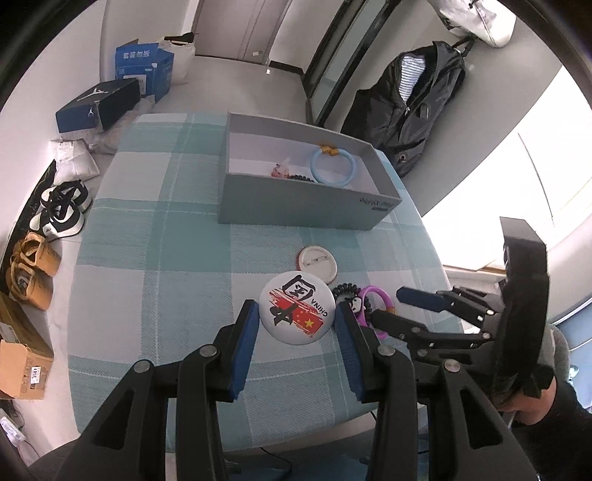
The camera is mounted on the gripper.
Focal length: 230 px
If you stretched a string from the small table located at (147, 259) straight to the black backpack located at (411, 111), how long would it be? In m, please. ~0.565 m.
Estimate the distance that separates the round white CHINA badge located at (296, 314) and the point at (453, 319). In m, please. ~0.268 m.
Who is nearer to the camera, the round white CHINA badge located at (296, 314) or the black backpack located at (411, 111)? The round white CHINA badge.
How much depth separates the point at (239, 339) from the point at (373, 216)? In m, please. ~0.158 m.
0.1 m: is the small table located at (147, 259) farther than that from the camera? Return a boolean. True
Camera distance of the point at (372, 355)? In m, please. ~0.076 m.
